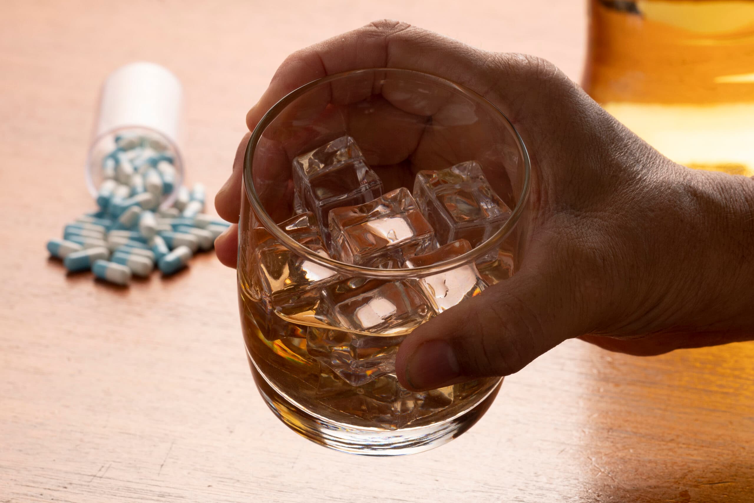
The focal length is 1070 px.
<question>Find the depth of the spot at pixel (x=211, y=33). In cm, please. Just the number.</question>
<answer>59.5</answer>
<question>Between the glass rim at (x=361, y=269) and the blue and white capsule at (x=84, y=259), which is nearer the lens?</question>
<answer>glass rim</answer>
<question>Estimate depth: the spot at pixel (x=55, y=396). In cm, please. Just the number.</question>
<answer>39.5</answer>
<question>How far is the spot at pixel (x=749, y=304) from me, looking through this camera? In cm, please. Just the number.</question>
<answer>37.9</answer>
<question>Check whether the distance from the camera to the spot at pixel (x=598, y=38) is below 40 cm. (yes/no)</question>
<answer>No</answer>
